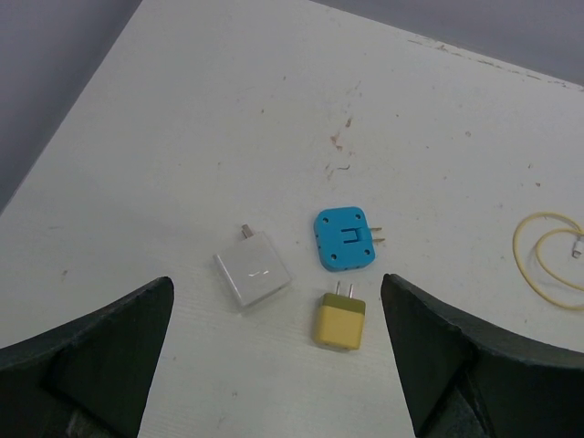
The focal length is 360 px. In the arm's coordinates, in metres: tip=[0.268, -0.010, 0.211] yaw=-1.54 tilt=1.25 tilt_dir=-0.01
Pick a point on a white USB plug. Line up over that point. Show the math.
White USB plug: at (254, 271)
Going straight down, the gripper lands at: (259, 333)
Gap right in the image ≈ -0.007 m
Gap up in the image ≈ 0.052 m
Image right, in the arm's axes = (cos(yaw), sin(yaw)) = (cos(-1.54), sin(-1.54)) = (0.031, -1.000)
Image up, in the arm's axes = (-sin(yaw), cos(yaw)) = (1.000, 0.031)
Move = gap right × image right + gap up × image up = -0.007 × (0.031, -1.000) + 0.052 × (1.000, 0.031) = (0.052, 0.009) m
Target = tip + move = (0.268, -0.010) + (0.052, 0.009) = (0.320, -0.001) m
Distance to move = √(0.052² + 0.009²) = 0.053 m
Lined up before moving (within 0.02 m)? 0.053 ≥ 0.02, so no
